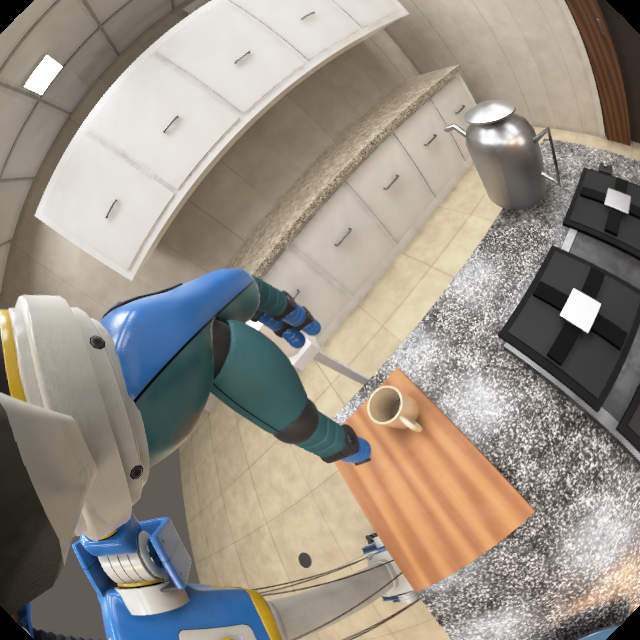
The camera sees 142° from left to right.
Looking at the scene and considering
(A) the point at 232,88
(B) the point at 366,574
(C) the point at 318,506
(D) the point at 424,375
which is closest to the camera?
(D) the point at 424,375

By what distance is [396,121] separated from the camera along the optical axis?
1469mm

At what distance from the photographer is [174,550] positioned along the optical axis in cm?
25.7

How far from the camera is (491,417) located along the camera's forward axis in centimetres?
39.2

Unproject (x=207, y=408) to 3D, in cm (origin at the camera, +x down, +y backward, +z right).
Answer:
(117.5, -307.4, -149.4)

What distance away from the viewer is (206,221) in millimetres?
2084

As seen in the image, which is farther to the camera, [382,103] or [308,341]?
[382,103]

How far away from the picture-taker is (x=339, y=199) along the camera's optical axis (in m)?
1.674

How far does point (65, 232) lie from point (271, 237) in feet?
4.911

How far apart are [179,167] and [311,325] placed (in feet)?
5.223

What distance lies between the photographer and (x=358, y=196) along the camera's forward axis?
172.7cm

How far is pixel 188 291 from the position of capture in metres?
0.082

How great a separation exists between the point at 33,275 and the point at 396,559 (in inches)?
132.68

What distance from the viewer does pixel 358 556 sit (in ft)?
3.596

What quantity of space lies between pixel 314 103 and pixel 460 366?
2.610 metres

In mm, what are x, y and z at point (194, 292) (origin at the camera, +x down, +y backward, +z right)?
(-10, -83, -44)

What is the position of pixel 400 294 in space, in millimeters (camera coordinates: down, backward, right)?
(-196, -1917, 619)

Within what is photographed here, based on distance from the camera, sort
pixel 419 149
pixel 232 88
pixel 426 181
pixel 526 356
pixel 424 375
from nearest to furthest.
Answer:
pixel 526 356
pixel 424 375
pixel 232 88
pixel 419 149
pixel 426 181

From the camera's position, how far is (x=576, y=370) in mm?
280

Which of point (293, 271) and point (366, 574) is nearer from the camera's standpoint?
point (366, 574)

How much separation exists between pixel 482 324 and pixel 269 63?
1853 mm

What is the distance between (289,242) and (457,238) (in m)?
1.284

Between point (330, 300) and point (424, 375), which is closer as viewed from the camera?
point (424, 375)
